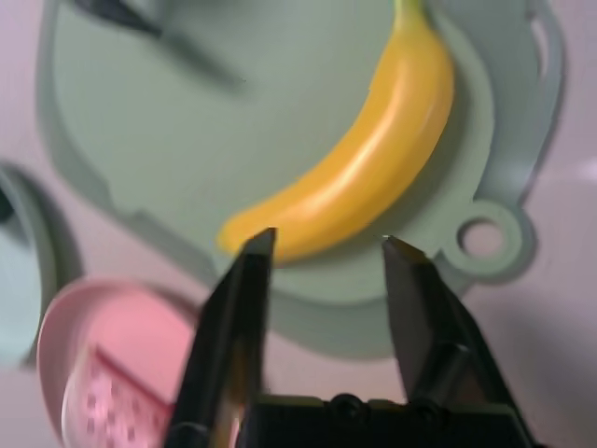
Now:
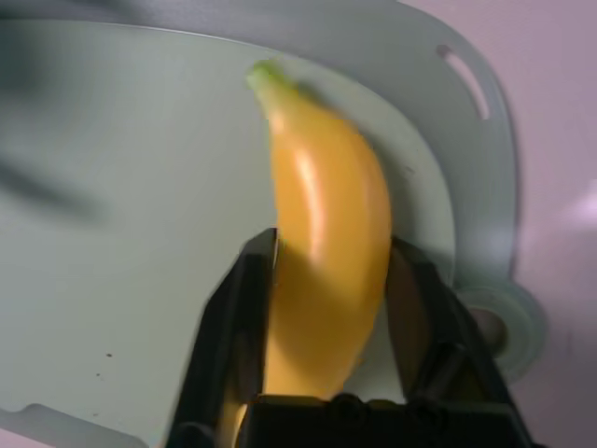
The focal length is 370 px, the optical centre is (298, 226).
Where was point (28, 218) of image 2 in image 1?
[174, 75]
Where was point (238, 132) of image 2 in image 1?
[352, 44]
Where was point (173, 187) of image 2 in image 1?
[290, 76]
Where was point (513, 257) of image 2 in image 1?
[526, 190]
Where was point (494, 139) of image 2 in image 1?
[545, 95]
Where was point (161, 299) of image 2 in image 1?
[256, 158]
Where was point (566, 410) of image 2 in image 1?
[524, 310]
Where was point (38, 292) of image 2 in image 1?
[167, 133]
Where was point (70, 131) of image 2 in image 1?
[224, 14]
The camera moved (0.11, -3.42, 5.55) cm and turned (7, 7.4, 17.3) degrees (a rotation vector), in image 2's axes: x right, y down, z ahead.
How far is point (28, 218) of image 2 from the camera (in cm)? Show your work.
In image 1: (174, 75)
Lens distortion: small
With the camera's turn undone = (174, 75) rotated by (-7, -7.4, -17.3) degrees = (90, 169)
Disparity in x = 90 - 28 = 62 px
Pixels from centre = 90 - 298 = -208 px
Depth = (focal length · move right - pixels from centre · move ahead) / disparity = (370 · 0.11 - (-208) · 5.55) / 62 = (40.7 - (-1154.4)) / 62 = 1195.1 / 62 = 19.3 cm
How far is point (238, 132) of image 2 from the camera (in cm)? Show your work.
In image 1: (352, 44)
Lens distortion: small
With the camera's turn undone = (352, 44) rotated by (-7, -7.4, -17.3) degrees = (256, 97)
Disparity in y = 97 - 132 = -35 px
Pixels from centre = 97 - 226 = -129 px
Depth = (focal length · move down - pixels from centre · move ahead) / disparity = (370 · (-3.42) - (-129) · 5.55) / (-35) = (-1265.4 - (-715.95)) / (-35) = -549.45 / (-35) = 15.7 cm
